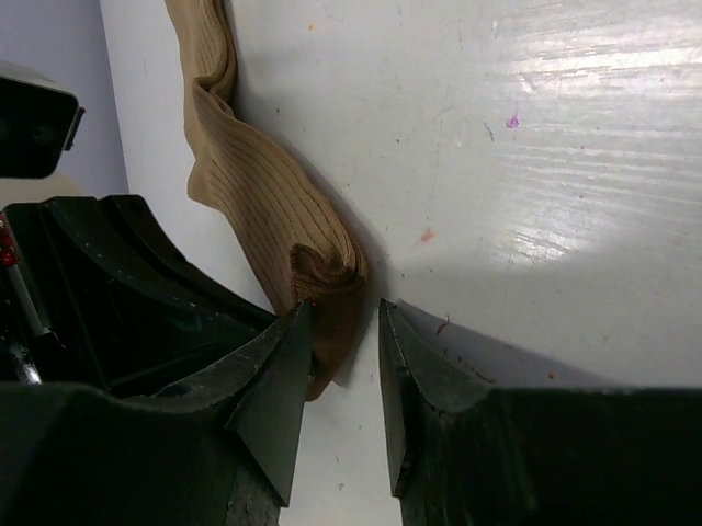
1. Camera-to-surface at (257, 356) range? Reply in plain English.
Looks like 9.6 cm.
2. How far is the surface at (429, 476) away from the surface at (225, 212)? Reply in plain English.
Just about 19.7 cm.
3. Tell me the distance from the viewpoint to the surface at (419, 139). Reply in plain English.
Around 12.4 cm.
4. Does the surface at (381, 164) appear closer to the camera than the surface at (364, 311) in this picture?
Yes
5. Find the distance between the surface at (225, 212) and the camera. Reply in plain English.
22.8 cm.
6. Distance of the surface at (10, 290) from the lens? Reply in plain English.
Roughly 16.0 cm from the viewpoint.
